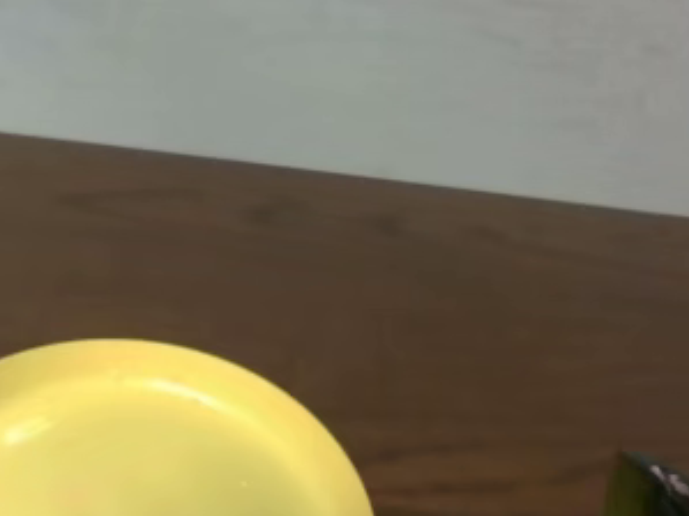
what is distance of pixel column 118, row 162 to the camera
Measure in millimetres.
About 585 mm
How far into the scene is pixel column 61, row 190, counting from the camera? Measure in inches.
About 20.8 in
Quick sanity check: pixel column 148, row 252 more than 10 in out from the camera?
Yes
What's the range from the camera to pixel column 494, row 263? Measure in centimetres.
About 55.4 cm
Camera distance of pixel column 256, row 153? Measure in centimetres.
About 62.8 cm
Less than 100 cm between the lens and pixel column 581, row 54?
Yes
